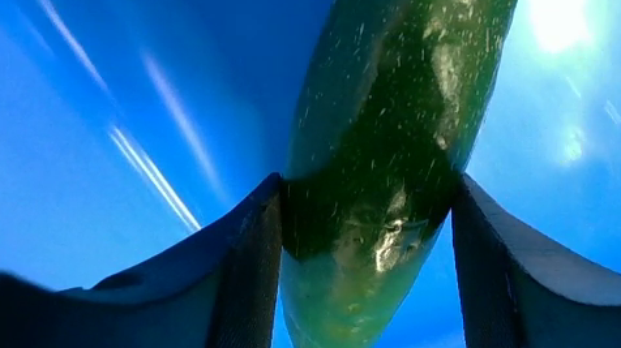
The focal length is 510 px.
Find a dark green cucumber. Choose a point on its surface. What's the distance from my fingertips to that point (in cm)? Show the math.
Where the fingertips would meet: at (366, 176), depth ≈ 14.9 cm
Dark green cucumber: at (402, 69), depth ≈ 11.1 cm
Forward = object depth − fingertip depth = 11.1 − 14.9 = -3.8 cm
Right of the fingertips ≈ 0.8 cm
Down from the fingertips ≈ -2.8 cm
Distance = √(forward² + right² + down²) = √((-3.8)² + 0.8² + (-2.8)²) = 4.8 cm
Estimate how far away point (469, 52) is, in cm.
11.2
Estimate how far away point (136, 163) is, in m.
0.172
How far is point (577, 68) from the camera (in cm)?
17.1
